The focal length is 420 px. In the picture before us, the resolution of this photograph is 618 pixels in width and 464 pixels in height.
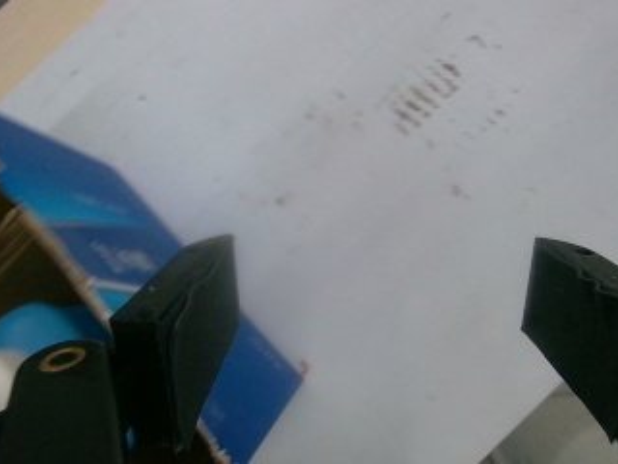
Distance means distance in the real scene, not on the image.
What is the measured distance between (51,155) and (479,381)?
0.34m

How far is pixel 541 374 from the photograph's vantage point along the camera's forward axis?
31.0 cm

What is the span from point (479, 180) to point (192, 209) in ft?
0.79

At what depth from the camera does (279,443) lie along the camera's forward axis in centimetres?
33.1

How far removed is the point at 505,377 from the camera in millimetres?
313

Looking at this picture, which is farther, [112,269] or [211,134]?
[211,134]

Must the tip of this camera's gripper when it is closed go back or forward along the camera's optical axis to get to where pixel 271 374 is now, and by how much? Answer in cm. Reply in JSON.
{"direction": "forward", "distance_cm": 18.0}

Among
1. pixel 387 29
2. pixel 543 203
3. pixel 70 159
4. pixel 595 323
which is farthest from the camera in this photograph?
pixel 387 29

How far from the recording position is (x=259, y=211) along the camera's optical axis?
352 millimetres

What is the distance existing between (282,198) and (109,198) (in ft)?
0.42

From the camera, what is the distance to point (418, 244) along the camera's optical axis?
33.2 cm

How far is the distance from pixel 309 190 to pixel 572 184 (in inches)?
8.35

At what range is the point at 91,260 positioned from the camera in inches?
8.20

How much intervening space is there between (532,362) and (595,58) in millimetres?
252

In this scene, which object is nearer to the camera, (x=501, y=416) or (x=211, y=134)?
(x=501, y=416)

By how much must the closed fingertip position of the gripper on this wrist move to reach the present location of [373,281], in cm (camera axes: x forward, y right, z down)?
(22.2, 3.4, 3.2)

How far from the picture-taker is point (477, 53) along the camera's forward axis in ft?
1.12

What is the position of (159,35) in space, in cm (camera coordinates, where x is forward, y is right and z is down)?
(38.1, -13.2, -17.4)

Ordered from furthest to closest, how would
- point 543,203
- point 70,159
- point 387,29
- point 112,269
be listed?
point 387,29 > point 543,203 > point 70,159 > point 112,269

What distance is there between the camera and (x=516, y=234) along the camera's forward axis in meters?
0.32

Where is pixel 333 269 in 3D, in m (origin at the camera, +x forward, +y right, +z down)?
(0.339, 0.020, 0.030)

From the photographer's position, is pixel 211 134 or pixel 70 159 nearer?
pixel 70 159

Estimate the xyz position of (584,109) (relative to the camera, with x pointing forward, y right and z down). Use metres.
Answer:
(0.324, 0.224, -0.100)

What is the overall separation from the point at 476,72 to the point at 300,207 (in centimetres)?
18.5

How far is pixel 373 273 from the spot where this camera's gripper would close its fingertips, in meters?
0.23

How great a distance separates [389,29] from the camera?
353 millimetres

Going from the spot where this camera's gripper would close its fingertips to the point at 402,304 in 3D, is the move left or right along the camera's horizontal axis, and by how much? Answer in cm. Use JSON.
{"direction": "right", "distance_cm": 5.7}
